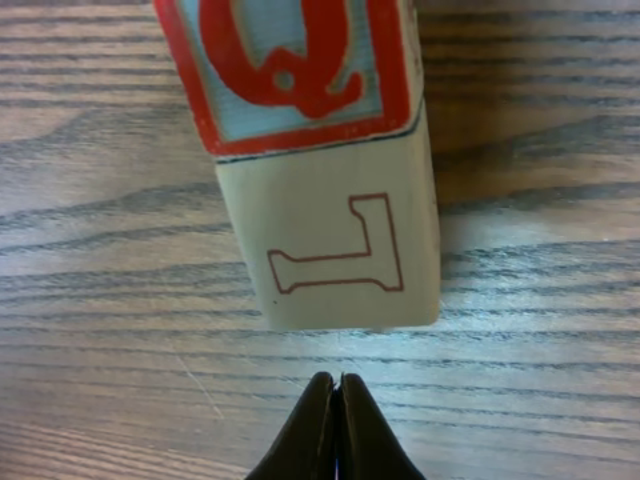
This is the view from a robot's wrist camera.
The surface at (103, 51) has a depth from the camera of 91 millimetres.
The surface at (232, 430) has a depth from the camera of 142 millimetres.
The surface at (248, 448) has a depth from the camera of 144 millimetres.
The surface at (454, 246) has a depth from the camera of 93 millimetres.
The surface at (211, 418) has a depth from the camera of 141 millimetres.
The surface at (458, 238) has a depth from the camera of 92 millimetres.
